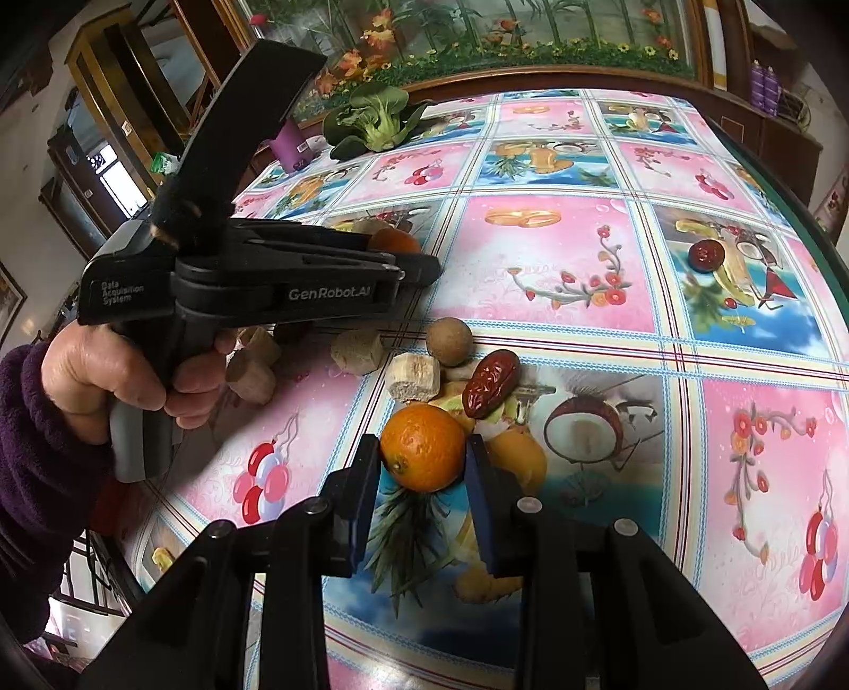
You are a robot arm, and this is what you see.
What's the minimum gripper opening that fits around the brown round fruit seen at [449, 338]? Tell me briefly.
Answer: Approximately 0.020 metres.
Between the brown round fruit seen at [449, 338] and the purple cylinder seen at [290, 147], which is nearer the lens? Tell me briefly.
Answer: The brown round fruit sits closer.
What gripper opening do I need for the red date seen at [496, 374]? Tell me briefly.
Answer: I'd say 0.016 metres.
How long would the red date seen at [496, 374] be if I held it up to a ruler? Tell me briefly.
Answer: Looks like 0.031 metres.
